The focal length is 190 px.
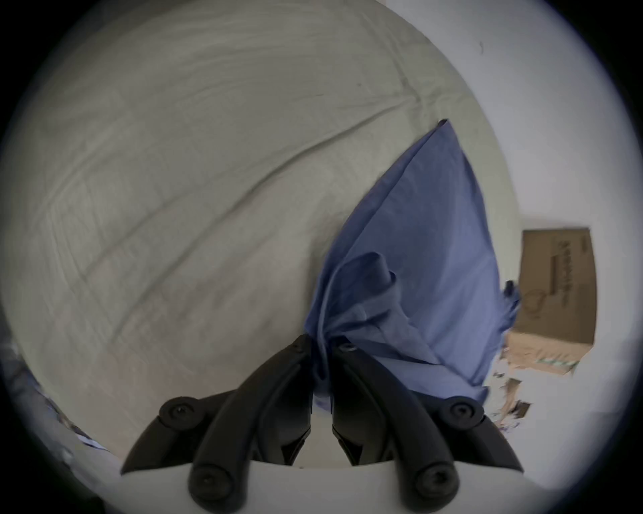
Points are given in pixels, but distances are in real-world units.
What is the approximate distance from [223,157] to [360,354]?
0.123 metres

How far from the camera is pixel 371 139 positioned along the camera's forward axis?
0.130m

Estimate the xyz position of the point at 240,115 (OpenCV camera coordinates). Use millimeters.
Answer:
(-50, -87, 88)

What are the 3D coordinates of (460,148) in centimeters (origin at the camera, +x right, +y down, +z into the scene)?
(18.9, -14.9, 18.7)

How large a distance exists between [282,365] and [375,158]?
15.1 cm

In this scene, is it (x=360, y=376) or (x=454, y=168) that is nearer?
(x=360, y=376)

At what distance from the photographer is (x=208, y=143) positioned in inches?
3.24

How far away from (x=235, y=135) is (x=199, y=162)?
1.02 inches

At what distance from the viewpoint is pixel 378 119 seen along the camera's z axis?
0.439 ft

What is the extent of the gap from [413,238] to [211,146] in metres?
0.168

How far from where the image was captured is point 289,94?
0.330ft

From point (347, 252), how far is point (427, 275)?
0.092 metres

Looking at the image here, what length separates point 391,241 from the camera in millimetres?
149

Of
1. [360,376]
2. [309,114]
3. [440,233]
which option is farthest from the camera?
[440,233]

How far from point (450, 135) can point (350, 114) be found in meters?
0.171

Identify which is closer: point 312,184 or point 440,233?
point 312,184

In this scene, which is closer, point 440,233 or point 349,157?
point 349,157

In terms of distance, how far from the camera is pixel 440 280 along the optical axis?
169 mm

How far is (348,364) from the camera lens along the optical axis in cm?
7.4

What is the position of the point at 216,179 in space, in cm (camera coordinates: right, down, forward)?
(-5.6, -4.2, 8.6)

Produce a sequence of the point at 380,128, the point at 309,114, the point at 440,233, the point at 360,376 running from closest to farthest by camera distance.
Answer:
the point at 360,376 → the point at 309,114 → the point at 380,128 → the point at 440,233

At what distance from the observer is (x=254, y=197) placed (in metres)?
0.097

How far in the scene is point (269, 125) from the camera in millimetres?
96
